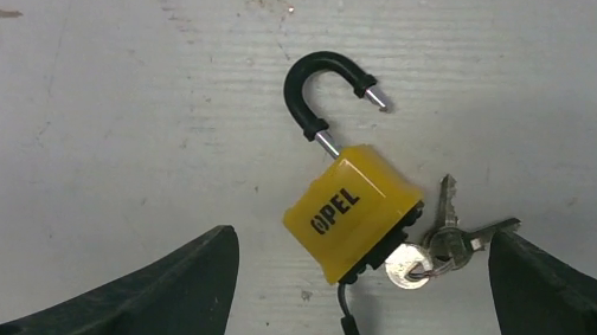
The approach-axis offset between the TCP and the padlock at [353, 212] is 32 millimeters.
